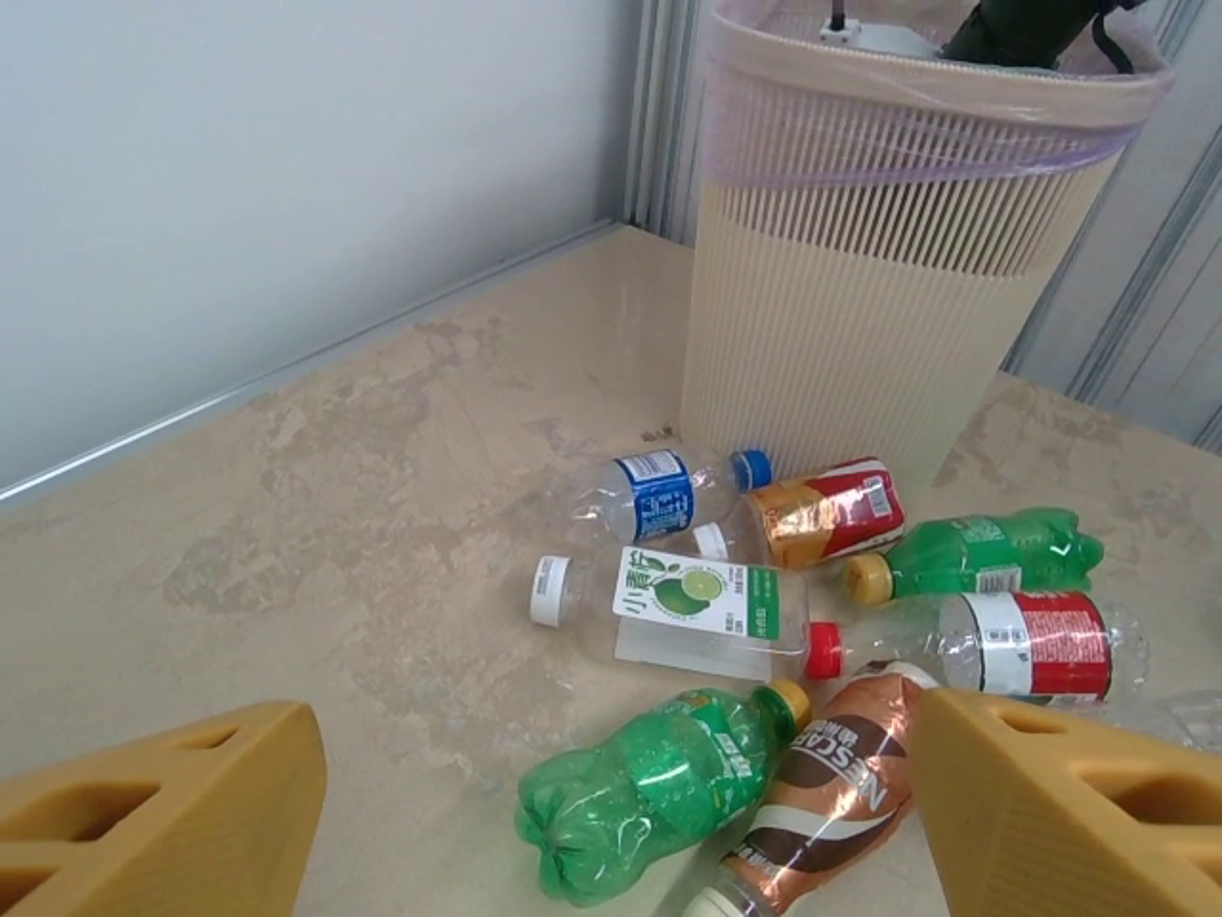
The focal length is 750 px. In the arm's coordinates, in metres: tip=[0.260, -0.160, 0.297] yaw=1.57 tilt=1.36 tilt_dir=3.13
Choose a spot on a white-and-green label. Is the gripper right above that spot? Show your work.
White-and-green label: at (715, 597)
Spot straight below the gripper: below the image
Error right in the image ≈ 0.074 m
Error up in the image ≈ 0.230 m
Image right, in the arm's axes = (cos(yaw), sin(yaw)) = (cos(1.57), sin(1.57)) = (0.001, 1.000)
Image up, in the arm's axes = (-sin(yaw), cos(yaw)) = (-1.000, 0.001)
Move = error right * image right + error up * image up = 0.074 * (0.001, 1.000) + 0.230 * (-1.000, 0.001) = (-0.230, 0.074) m
Target = tip + move = (0.260, -0.160) + (-0.230, 0.074) = (0.030, -0.086) m
Length of the move = sqrt((-0.230)^2 + 0.074^2) = 0.242 m
Lined up (within 0.02 m)? 0.242 >= 0.02, so no
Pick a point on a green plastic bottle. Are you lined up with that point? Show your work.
Green plastic bottle: at (613, 807)
Spot straight below the gripper: below the image
Error right in the image ≈ 0.015 m
Error up in the image ≈ 0.101 m
Image right, in the arm's axes = (cos(yaw), sin(yaw)) = (cos(1.57), sin(1.57)) = (0.001, 1.000)
Image up, in the arm's axes = (-sin(yaw), cos(yaw)) = (-1.000, 0.001)
Move = error right * image right + error up * image up = 0.015 * (0.001, 1.000) + 0.101 * (-1.000, 0.001) = (-0.101, 0.015) m
Target = tip + move = (0.260, -0.160) + (-0.101, 0.015) = (0.159, -0.145) m
Length of the move = sqrt((-0.101)^2 + 0.015^2) = 0.102 m
Lined up (within 0.02 m)? 0.102 >= 0.02, so no
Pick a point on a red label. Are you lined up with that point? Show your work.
Red label: at (1072, 650)
Spot straight below the gripper: below the image
Error right in the image ≈ 0.254 m
Error up in the image ≈ 0.187 m
Image right, in the arm's axes = (cos(yaw), sin(yaw)) = (cos(1.57), sin(1.57)) = (0.001, 1.000)
Image up, in the arm's axes = (-sin(yaw), cos(yaw)) = (-1.000, 0.001)
Move = error right * image right + error up * image up = 0.254 * (0.001, 1.000) + 0.187 * (-1.000, 0.001) = (-0.187, 0.254) m
Target = tip + move = (0.260, -0.160) + (-0.187, 0.254) = (0.073, 0.094) m
Length of the move = sqrt((-0.187)^2 + 0.254^2) = 0.315 m
Lined up (within 0.02 m)? 0.315 >= 0.02, so no
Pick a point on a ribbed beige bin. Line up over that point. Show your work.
Ribbed beige bin: at (898, 201)
Spot straight below the gripper: below the image
Error right in the image ≈ 0.155 m
Error up in the image ≈ 0.338 m
Image right, in the arm's axes = (cos(yaw), sin(yaw)) = (cos(1.57), sin(1.57)) = (0.001, 1.000)
Image up, in the arm's axes = (-sin(yaw), cos(yaw)) = (-1.000, 0.001)
Move = error right * image right + error up * image up = 0.155 * (0.001, 1.000) + 0.338 * (-1.000, 0.001) = (-0.338, 0.155) m
Target = tip + move = (0.260, -0.160) + (-0.338, 0.155) = (-0.078, -0.005) m
Length of the move = sqrt((-0.338)^2 + 0.155^2) = 0.372 m
Lined up already (within 0.02 m)? 0.372 >= 0.02, so no
